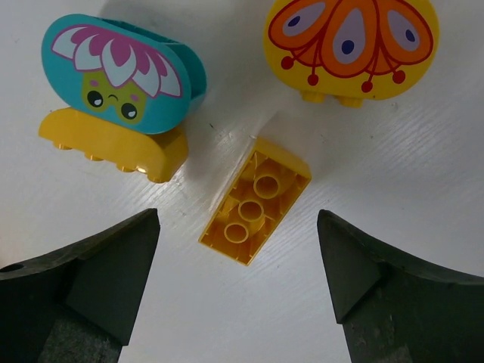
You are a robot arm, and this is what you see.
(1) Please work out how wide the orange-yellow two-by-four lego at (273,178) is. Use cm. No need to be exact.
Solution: The orange-yellow two-by-four lego at (273,178) is roughly 3 centimetres across.
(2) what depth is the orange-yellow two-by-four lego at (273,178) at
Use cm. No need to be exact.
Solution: From where the picture was taken, the orange-yellow two-by-four lego at (273,178) is about 14 centimetres away.
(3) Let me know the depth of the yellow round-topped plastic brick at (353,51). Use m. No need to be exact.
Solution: The z-distance from the camera to the yellow round-topped plastic brick at (353,51) is 0.11 metres.
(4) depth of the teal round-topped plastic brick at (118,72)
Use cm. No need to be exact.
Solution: The teal round-topped plastic brick at (118,72) has a depth from the camera of 12 centimetres.
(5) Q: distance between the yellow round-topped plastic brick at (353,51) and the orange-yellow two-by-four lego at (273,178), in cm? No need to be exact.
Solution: The distance from the yellow round-topped plastic brick at (353,51) to the orange-yellow two-by-four lego at (273,178) is 6 centimetres.
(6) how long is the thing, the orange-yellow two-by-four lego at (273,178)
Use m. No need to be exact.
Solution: The physical length of the orange-yellow two-by-four lego at (273,178) comes to roughly 0.07 metres.
